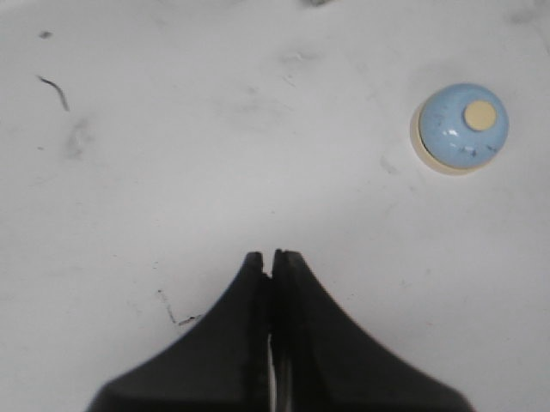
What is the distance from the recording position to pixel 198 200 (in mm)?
303

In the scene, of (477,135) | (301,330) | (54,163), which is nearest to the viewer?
(301,330)

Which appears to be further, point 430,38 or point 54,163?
point 430,38

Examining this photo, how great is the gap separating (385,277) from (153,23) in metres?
0.26

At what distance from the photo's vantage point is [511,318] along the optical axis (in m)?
0.29

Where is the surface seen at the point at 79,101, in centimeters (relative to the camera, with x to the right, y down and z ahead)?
(-14.4, -6.3, 31.1)

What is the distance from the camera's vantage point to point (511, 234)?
0.30 meters

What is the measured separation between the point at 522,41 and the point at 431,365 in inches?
9.93

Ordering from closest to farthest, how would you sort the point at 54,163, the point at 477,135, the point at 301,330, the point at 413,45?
the point at 301,330 < the point at 477,135 < the point at 54,163 < the point at 413,45

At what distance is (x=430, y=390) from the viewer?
0.06 metres

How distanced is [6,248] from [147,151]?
0.12 metres

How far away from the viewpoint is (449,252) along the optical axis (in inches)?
11.87

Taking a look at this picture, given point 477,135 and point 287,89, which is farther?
point 287,89

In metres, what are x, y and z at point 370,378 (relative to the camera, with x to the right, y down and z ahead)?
(0.014, 0.029, 0.064)

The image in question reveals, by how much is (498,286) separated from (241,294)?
26.6 cm

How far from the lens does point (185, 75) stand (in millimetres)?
317

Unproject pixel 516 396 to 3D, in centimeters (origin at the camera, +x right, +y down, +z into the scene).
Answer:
(16.3, 14.2, 28.6)

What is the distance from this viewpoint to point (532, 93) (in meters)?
0.32

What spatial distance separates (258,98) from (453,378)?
239mm

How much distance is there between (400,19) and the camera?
1.077 ft

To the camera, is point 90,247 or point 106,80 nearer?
point 90,247

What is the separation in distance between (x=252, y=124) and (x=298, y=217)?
3.05 inches

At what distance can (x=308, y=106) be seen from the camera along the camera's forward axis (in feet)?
1.04
